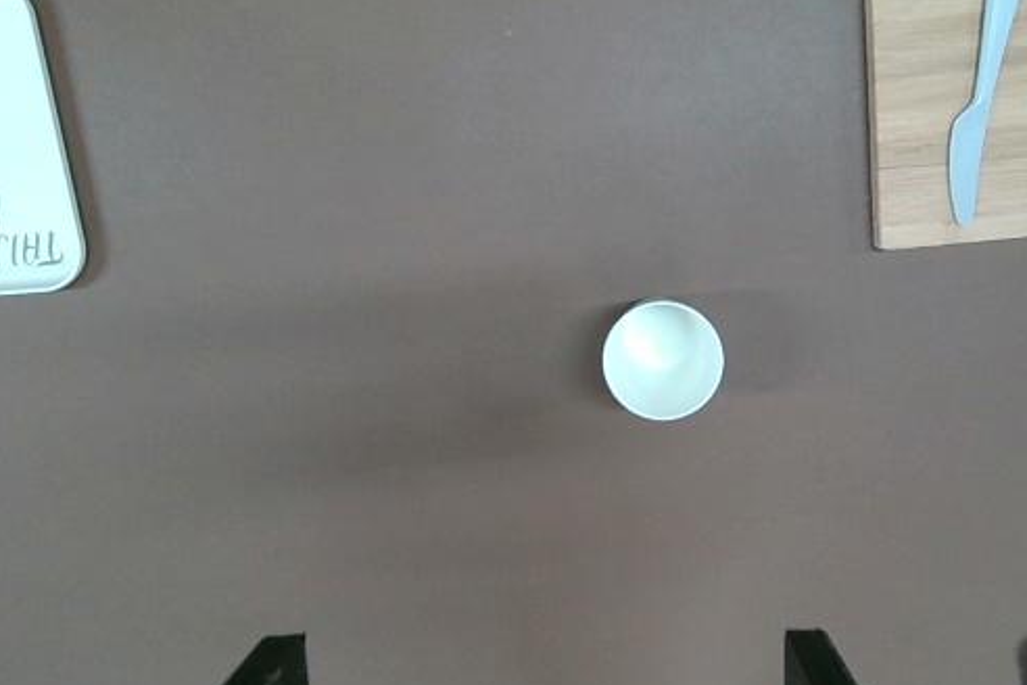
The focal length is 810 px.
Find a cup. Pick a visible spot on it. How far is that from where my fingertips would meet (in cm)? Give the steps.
Where the fingertips would meet: at (546, 644), depth ≈ 16.4 cm
Cup: at (662, 351), depth ≈ 55.5 cm
Forward = object depth - fingertip depth = 55.5 - 16.4 = 39.1 cm
Right of the fingertips ≈ 5.4 cm
Down from the fingertips ≈ -5.9 cm
Total distance = √(forward² + right² + down²) = √(39.1² + 5.4² + (-5.9)²) = 39.9 cm
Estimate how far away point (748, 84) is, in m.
0.55
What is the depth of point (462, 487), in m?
0.62
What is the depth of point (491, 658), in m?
0.65
